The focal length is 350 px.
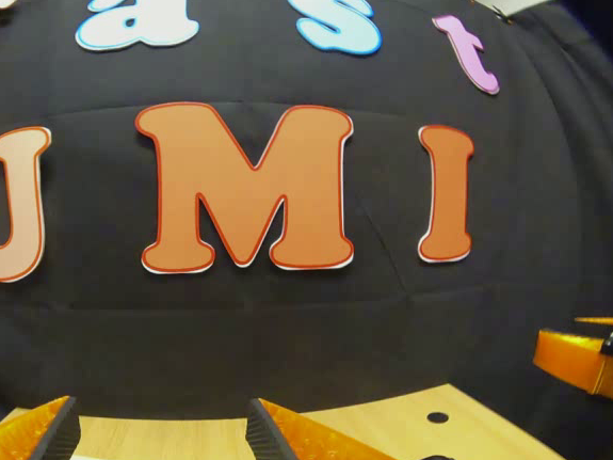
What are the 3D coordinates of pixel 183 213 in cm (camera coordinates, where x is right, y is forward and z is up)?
(-19.2, 51.3, 3.0)

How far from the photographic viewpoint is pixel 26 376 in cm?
46.3

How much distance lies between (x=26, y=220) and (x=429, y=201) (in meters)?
0.727

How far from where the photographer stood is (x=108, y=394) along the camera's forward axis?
535 millimetres

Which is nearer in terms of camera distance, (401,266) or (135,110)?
(135,110)

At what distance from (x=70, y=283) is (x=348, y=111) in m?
0.595

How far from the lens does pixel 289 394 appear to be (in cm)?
63.6

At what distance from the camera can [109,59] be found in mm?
437

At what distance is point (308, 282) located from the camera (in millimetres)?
598

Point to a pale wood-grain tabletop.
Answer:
(445, 440)

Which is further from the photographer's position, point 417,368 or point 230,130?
point 417,368

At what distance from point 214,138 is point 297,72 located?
0.665 feet

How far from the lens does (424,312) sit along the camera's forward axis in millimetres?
675

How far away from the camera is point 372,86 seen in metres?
0.566

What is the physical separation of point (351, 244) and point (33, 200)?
0.552m

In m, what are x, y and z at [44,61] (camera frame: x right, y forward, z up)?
(-0.403, 0.399, 0.363)

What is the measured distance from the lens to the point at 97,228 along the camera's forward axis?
476 millimetres

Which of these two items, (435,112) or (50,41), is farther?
(435,112)
